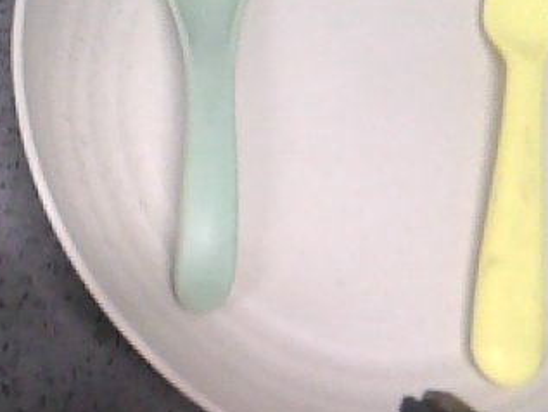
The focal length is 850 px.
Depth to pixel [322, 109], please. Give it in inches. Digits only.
10.9
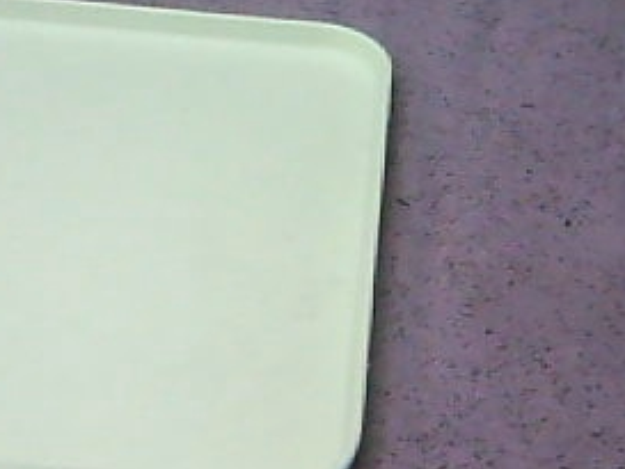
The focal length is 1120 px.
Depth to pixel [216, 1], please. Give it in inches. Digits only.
21.4
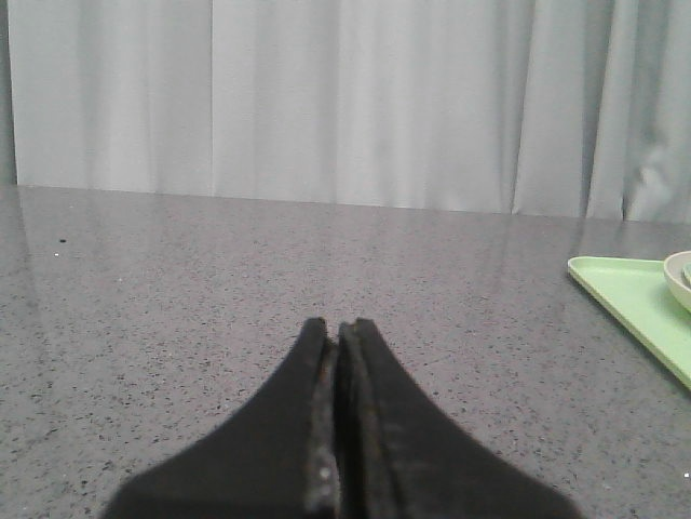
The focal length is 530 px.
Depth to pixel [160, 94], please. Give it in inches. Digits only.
28.9
